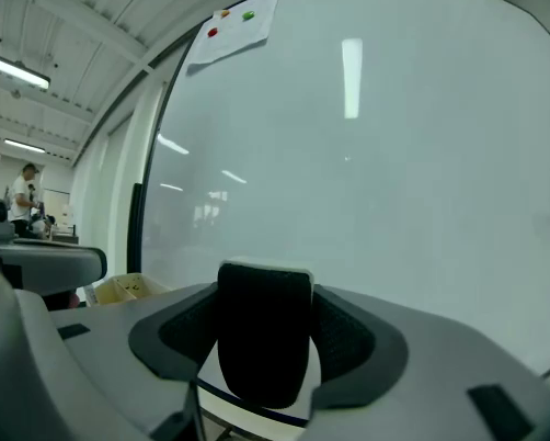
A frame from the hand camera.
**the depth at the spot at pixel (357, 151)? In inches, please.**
5.3 in

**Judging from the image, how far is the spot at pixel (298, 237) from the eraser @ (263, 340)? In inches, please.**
3.5 in

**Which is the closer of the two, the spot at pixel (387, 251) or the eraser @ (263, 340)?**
the eraser @ (263, 340)

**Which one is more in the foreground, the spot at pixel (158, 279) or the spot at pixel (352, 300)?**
the spot at pixel (352, 300)

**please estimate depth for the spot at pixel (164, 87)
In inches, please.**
48.6 in

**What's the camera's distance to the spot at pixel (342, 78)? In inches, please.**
5.5 in

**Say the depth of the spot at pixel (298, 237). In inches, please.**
6.0 in

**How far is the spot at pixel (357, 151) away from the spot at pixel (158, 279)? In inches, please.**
12.6 in

